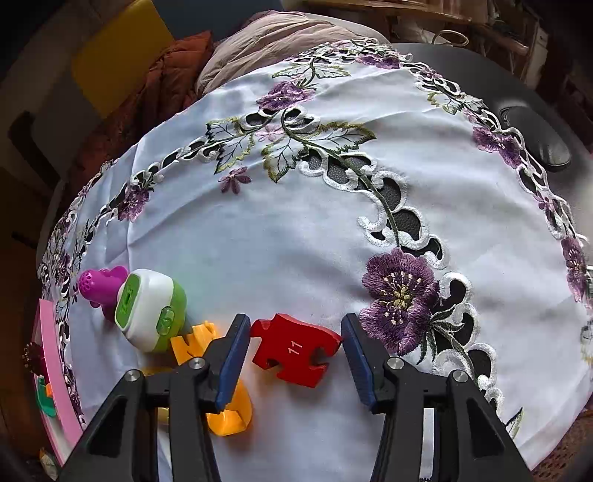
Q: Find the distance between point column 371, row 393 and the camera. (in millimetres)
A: Looks like 65 millimetres.
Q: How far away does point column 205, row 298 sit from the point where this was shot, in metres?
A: I'd estimate 0.149 metres.
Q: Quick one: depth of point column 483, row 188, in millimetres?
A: Its depth is about 121 millimetres.
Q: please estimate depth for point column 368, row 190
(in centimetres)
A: Depth: 14.5 centimetres.
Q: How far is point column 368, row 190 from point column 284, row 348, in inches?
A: I'd say 4.5 inches.
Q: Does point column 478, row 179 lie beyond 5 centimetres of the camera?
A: Yes
